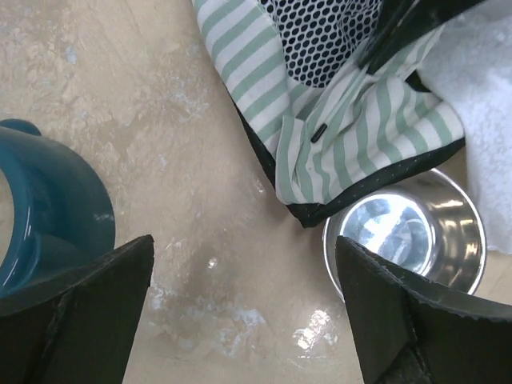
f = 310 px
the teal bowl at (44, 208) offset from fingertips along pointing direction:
2.9 cm
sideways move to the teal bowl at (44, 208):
11.3 cm left
